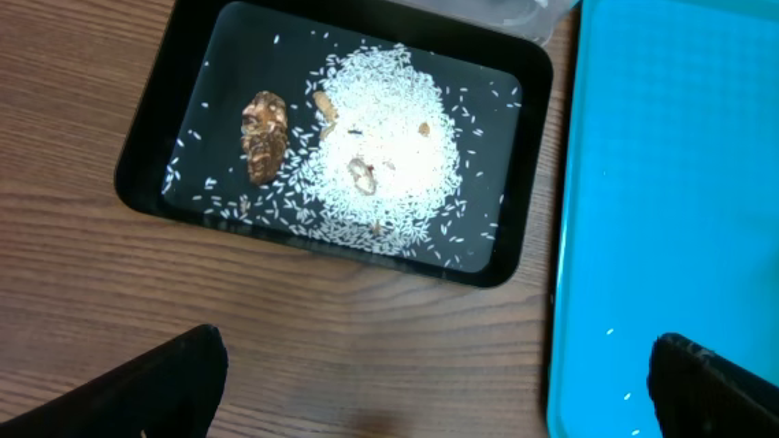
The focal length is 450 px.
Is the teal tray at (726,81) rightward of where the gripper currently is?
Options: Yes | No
Yes
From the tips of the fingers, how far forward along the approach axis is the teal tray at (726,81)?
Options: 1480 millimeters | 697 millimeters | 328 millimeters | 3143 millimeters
328 millimeters
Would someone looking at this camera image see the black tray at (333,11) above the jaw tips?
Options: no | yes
yes
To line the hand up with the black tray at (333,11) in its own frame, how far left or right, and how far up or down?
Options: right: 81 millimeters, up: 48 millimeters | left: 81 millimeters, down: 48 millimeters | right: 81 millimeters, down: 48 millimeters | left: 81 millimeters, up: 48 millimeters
left: 81 millimeters, up: 48 millimeters
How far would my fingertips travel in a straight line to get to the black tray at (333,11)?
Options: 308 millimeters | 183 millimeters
308 millimeters
